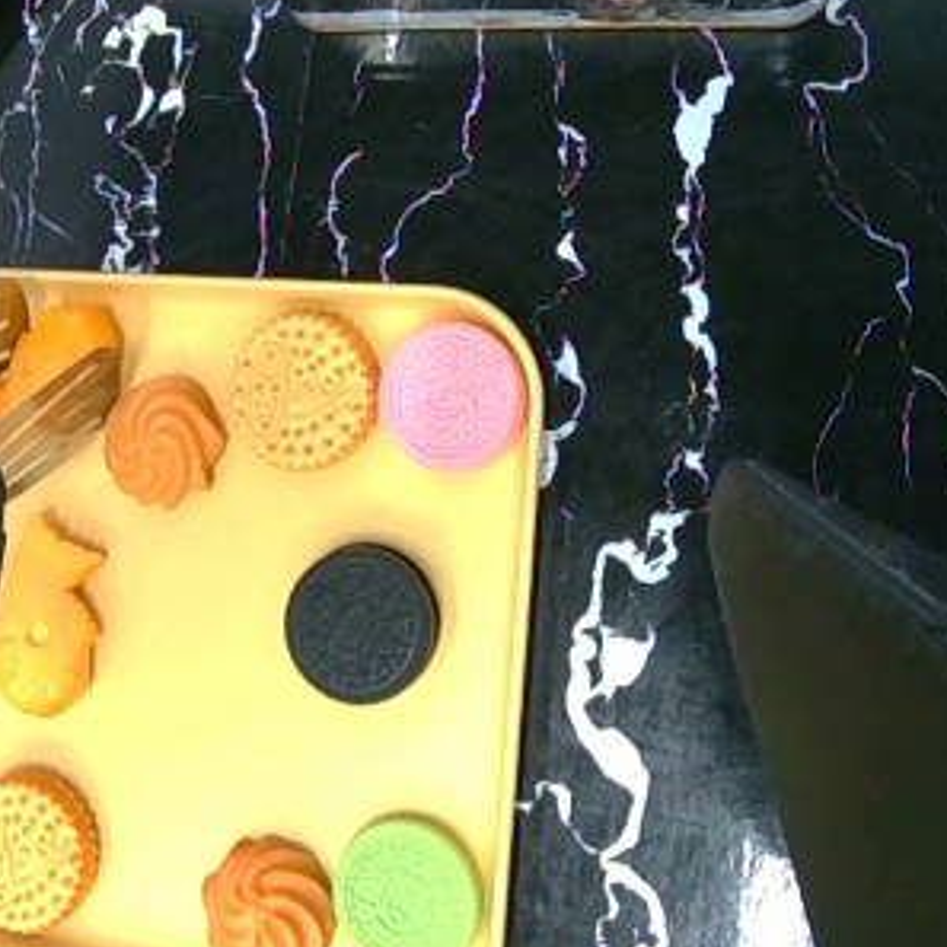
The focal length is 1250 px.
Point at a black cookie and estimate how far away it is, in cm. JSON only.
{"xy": [365, 610], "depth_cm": 36.7}
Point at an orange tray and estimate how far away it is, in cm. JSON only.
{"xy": [202, 744], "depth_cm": 39.2}
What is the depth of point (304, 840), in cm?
37.7
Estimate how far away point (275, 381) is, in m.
0.388
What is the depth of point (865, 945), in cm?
10.4
